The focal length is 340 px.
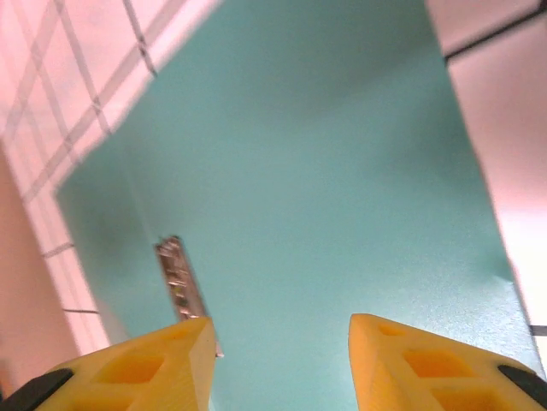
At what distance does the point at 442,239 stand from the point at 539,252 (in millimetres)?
30

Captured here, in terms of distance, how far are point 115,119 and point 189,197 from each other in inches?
4.35

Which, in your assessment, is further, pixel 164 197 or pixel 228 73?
pixel 164 197

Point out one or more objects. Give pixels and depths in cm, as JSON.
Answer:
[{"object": "clip", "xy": [179, 282], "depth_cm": 27.8}, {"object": "cover", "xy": [325, 171], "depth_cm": 15.8}]

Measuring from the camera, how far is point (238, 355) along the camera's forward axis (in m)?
0.25

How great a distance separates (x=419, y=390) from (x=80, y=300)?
557mm

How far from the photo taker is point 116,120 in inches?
11.11

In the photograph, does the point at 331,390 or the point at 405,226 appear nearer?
the point at 405,226

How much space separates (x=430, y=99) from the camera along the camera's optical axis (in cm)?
12.1

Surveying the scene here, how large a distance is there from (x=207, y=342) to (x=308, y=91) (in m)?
0.12

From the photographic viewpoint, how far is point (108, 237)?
0.36 m

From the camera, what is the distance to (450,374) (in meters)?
0.07

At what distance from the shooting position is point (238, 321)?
0.24 metres

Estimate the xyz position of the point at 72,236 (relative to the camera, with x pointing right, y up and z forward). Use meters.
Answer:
(-0.270, -0.037, 0.450)

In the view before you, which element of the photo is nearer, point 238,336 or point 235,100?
point 235,100

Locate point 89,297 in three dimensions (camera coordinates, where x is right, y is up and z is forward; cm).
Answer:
(-25.7, -12.3, 46.8)

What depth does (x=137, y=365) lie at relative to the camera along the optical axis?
71 mm

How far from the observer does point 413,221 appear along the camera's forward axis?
137 mm
